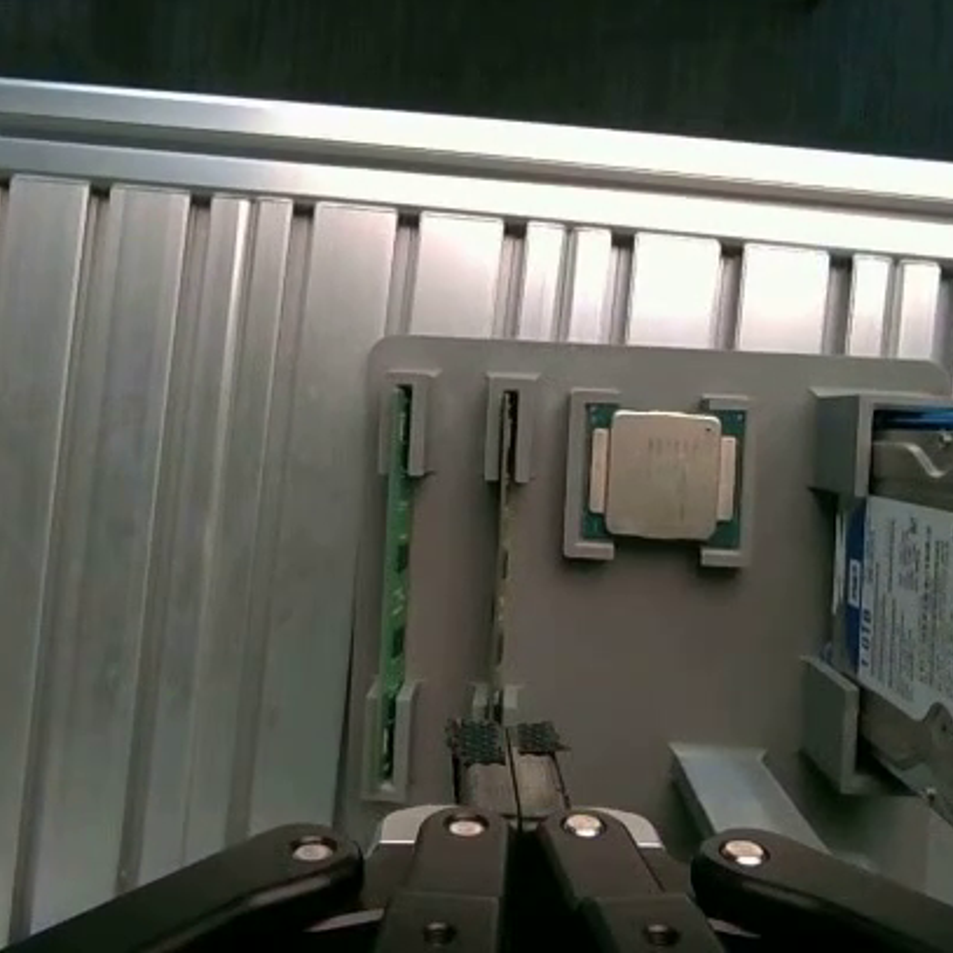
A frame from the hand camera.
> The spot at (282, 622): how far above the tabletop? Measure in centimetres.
~0.0 centimetres
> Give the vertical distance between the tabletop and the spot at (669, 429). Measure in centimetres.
~2.0 centimetres
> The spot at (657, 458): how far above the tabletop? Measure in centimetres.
~2.0 centimetres
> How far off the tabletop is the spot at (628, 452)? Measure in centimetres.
~2.0 centimetres
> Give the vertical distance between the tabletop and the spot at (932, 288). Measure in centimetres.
~0.0 centimetres
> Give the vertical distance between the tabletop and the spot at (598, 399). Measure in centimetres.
~1.5 centimetres
